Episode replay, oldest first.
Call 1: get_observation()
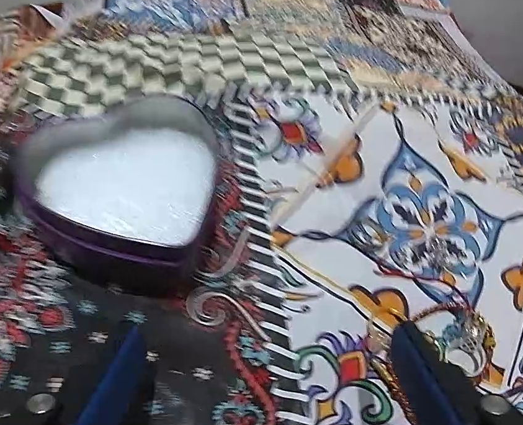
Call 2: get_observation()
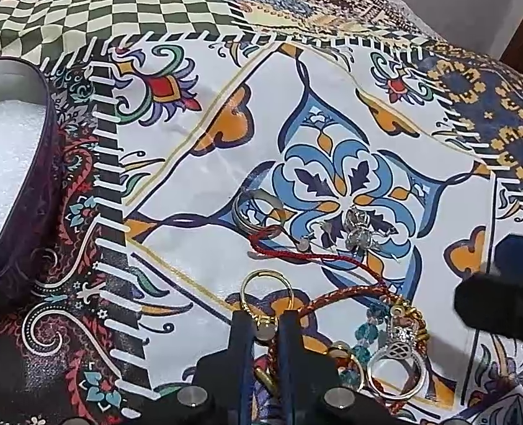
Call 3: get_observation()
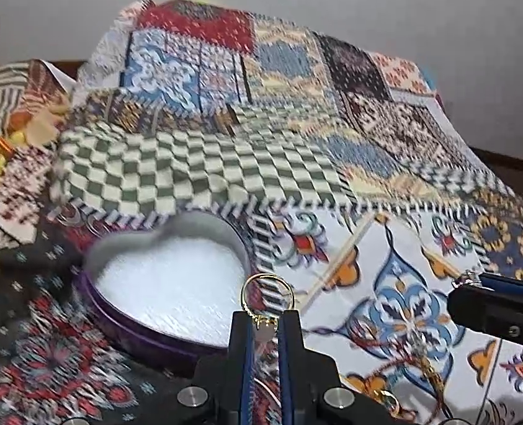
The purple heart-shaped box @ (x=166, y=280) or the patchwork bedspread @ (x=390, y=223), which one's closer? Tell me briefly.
the purple heart-shaped box
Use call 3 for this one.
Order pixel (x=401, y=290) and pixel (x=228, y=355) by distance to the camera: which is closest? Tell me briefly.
The closer one is pixel (x=228, y=355).
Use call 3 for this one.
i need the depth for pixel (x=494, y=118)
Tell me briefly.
It's roughly 178 cm from the lens.
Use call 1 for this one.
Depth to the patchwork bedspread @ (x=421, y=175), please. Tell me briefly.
Roughly 22 cm.
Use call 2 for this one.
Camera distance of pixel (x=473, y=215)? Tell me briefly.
Roughly 17 cm from the viewpoint.
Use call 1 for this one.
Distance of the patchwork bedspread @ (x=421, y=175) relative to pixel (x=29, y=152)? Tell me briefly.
About 22 cm.
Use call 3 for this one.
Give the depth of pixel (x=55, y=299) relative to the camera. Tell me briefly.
I'd estimate 20 cm.
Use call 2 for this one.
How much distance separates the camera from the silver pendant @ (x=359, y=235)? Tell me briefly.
Its depth is about 16 cm.
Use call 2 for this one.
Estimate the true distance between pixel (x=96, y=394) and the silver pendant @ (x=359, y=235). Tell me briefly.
12 cm or so.
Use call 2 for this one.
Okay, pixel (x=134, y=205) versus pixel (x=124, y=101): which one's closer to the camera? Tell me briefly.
Closer: pixel (x=134, y=205)
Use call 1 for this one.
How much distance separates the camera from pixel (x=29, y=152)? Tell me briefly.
Roughly 16 cm.
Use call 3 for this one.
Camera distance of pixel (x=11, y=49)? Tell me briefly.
Around 128 cm.
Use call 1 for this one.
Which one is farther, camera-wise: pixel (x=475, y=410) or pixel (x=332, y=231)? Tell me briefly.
Pixel (x=332, y=231) is the more distant one.
